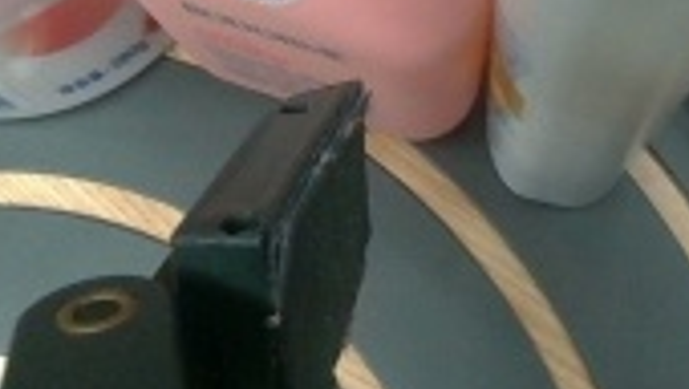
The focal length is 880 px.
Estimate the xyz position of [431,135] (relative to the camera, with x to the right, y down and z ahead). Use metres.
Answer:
(0.019, -0.013, 0.191)

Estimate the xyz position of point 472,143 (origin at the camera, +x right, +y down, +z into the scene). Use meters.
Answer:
(0.030, -0.012, 0.203)

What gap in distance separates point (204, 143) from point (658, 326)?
0.363 feet

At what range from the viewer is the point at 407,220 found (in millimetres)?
202

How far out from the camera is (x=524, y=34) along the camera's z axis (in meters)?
0.12

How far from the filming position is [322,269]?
0.285 ft

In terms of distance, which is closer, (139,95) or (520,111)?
(520,111)

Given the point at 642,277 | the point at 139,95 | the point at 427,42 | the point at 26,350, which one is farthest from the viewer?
the point at 139,95

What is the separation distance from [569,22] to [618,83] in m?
0.02

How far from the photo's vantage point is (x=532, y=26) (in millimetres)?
115

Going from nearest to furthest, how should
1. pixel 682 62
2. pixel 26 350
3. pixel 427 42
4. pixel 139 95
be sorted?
pixel 26 350 < pixel 682 62 < pixel 427 42 < pixel 139 95

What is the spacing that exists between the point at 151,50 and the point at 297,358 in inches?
5.67

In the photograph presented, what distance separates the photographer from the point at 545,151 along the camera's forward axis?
6.31 inches

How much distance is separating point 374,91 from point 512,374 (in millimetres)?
73

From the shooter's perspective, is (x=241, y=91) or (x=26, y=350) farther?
(x=241, y=91)

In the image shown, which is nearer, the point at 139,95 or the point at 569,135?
the point at 569,135

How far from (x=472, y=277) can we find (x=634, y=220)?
3.9cm

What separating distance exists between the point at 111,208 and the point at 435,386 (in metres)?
0.08

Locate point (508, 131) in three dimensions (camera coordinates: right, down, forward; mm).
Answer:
(32, -12, 167)

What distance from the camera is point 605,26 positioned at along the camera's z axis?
0.336ft

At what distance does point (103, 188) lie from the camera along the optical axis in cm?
21.2

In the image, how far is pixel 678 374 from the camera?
187mm

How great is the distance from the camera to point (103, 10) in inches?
7.17
